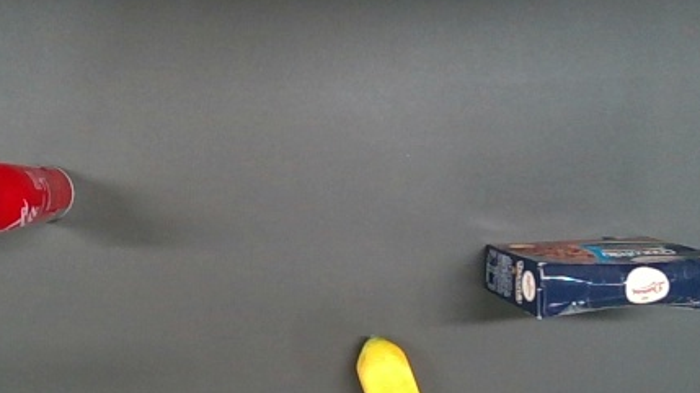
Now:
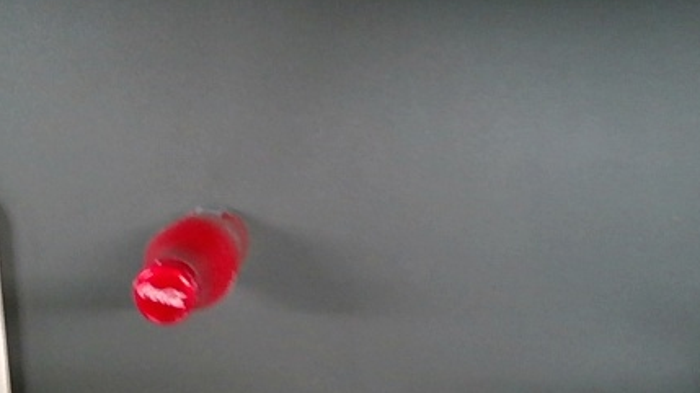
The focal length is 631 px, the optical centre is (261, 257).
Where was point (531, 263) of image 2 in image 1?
[297, 196]
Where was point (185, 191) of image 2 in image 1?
[21, 155]
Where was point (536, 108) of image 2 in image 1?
[286, 74]
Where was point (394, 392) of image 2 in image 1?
[199, 307]
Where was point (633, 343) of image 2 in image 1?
[385, 256]
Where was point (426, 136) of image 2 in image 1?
[205, 101]
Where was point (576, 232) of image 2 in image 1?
[329, 169]
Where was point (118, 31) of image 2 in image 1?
out of view
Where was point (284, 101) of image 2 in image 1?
[92, 80]
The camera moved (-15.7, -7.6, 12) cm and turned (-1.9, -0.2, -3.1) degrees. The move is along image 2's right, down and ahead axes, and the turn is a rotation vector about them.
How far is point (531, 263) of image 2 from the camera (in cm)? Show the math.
Same point in image 1: (297, 196)
Lens distortion: small
Corrected for the turn = (297, 196) rotated by (1.9, 0.2, 3.1) degrees = (303, 177)
Parallax in x = 303 − 531 = -228 px
Pixels from centre = 303 − 261 = 42 px
Depth = (focal length × move right − pixels from centre × move ahead) / parallax = (631 × (-15.7) − 42 × 12) / (-228) = (-9906.7 − 504) / (-228) = -10410.7 / (-228) = 45.7 cm
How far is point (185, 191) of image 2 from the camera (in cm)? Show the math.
Same point in image 1: (21, 155)
Lens distortion: small
Corrected for the turn = (21, 155) rotated by (1.9, 0.2, 3.1) degrees = (28, 121)
Parallax in x = 28 − 185 = -157 px
Pixels from centre = 28 − 261 = -233 px
Depth = (focal length × move right − pixels from centre × move ahead) / parallax = (631 × (-15.7) − (-233) × 12) / (-157) = (-9906.7 − (-2796)) / (-157) = -7110.7 / (-157) = 45.3 cm
